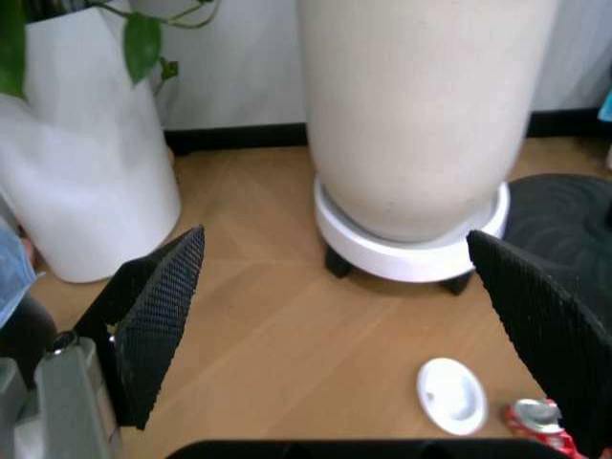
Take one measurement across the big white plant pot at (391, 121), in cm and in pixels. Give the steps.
True size ≈ 36.2 cm
Opposite edges: (307, 121), (528, 121)
Size in pixels = 528 − 307 = 221 px
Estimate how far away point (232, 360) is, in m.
0.576
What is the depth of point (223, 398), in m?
0.535
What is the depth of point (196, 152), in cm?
112.1
